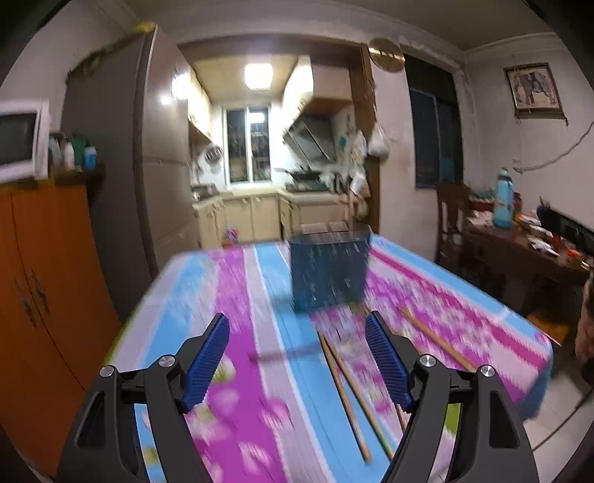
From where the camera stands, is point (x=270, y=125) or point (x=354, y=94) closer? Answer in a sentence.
It looks like point (x=354, y=94) is nearer.
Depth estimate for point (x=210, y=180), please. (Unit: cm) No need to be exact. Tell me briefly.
328 centimetres, roughly.
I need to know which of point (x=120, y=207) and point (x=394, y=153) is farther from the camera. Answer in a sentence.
It's point (x=394, y=153).
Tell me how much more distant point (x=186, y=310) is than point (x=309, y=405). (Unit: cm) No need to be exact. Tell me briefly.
About 19 centimetres.
